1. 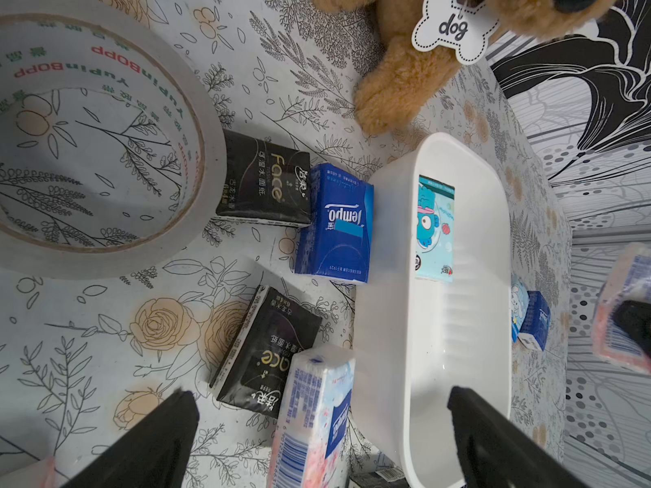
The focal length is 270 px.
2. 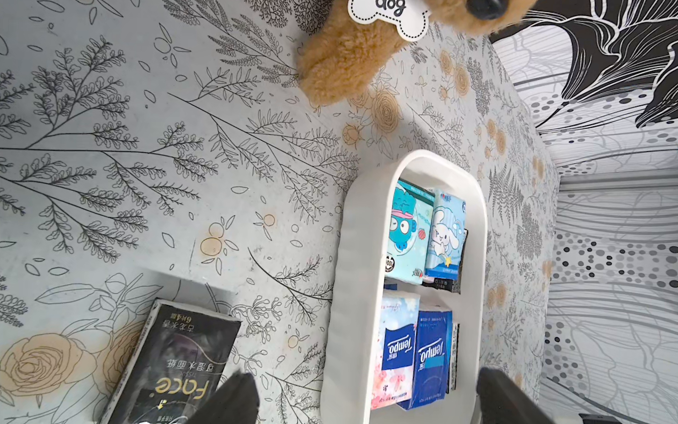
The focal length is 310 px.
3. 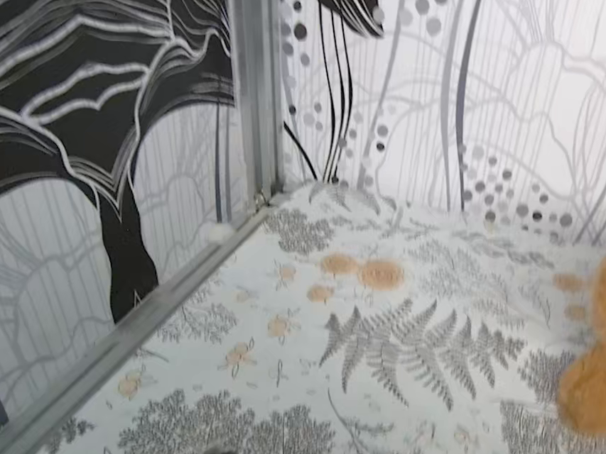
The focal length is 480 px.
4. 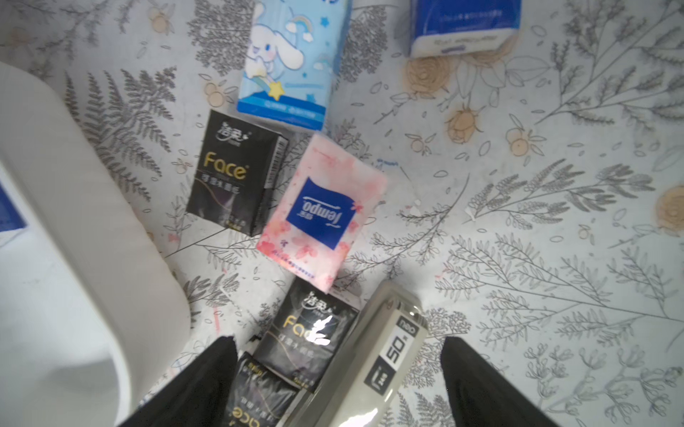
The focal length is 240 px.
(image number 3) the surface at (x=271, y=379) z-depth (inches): 14
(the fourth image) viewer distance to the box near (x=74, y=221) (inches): 5
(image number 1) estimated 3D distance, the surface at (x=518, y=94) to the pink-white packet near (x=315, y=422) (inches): 23
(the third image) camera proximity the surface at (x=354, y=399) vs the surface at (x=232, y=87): surface at (x=354, y=399)
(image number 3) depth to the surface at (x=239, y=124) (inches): 21
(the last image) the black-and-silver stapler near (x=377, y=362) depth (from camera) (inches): 5
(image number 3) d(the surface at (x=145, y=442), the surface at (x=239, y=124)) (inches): 12
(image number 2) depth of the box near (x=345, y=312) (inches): 10
